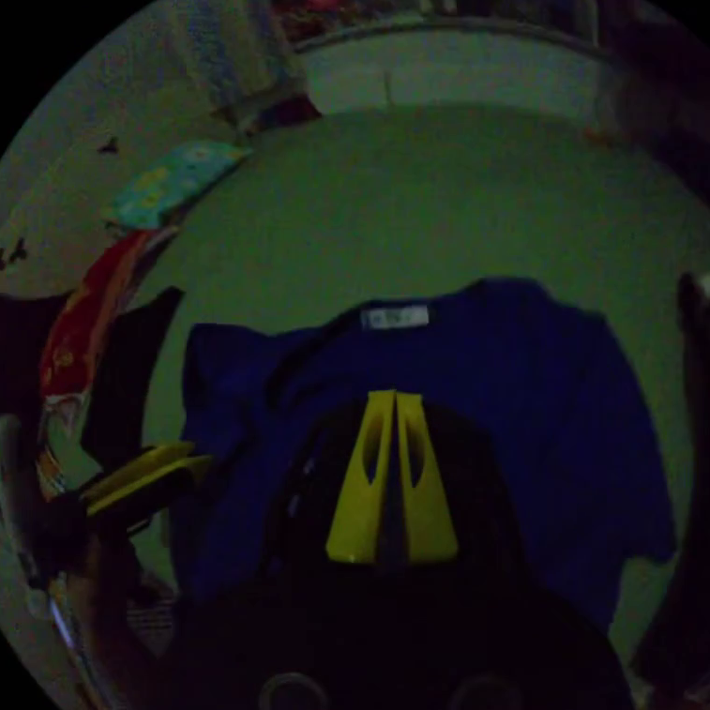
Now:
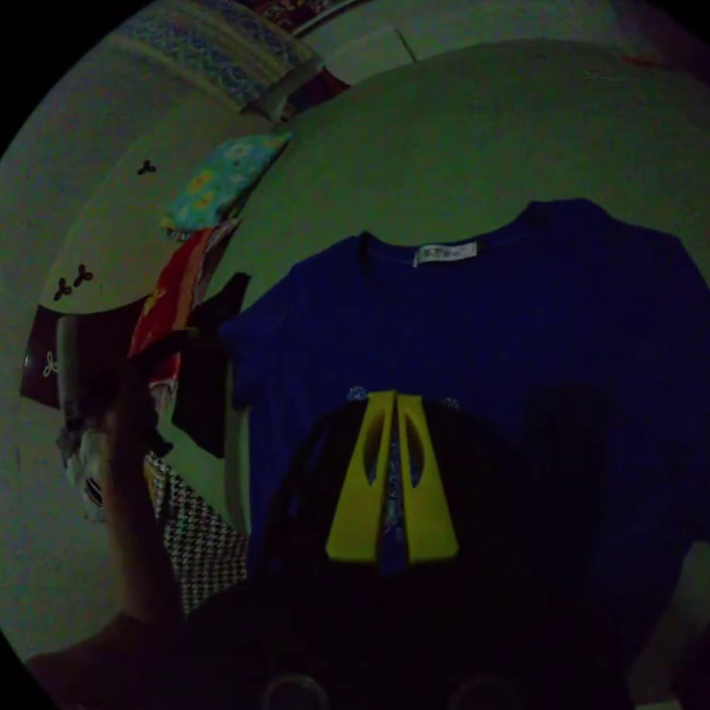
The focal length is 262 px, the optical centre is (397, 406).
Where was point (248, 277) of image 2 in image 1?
[181, 293]
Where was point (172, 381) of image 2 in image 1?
[82, 396]
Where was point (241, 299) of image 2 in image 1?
[171, 316]
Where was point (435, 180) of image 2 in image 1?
[387, 231]
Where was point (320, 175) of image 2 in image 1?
[272, 201]
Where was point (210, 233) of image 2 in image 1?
[148, 236]
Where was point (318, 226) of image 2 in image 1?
[262, 254]
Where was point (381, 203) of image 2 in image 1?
[331, 244]
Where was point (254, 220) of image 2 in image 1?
[196, 233]
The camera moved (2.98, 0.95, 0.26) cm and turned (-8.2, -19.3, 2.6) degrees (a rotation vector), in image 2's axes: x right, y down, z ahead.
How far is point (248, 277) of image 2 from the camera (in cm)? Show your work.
In image 1: (181, 293)
Lens distortion: too large to triangulate
Estimated depth ≈ 55.6 cm
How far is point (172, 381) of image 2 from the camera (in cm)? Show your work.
In image 1: (82, 396)
Lens distortion: too large to triangulate
Estimated depth ≈ 71.3 cm
